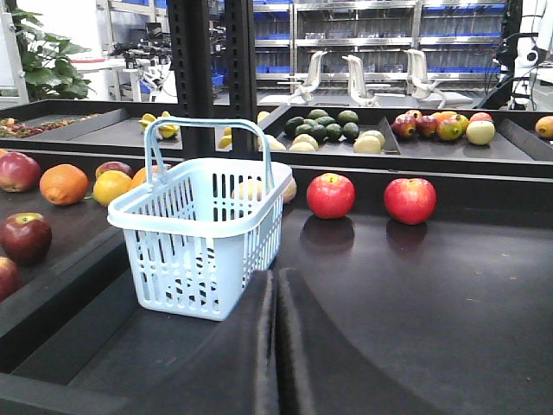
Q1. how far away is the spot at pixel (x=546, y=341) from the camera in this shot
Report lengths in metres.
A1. Estimated at 0.519 m.

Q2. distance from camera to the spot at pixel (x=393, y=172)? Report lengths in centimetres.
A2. It's roughly 93.5 cm from the lens.

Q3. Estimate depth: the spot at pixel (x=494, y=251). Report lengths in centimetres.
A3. Around 73.9 cm.

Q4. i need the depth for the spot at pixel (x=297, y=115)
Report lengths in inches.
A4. 68.8 in from the camera.

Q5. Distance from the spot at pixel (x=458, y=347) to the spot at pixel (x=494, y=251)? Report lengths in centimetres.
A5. About 29.0 cm apart.

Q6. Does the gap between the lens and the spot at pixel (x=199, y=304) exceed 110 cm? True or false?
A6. false

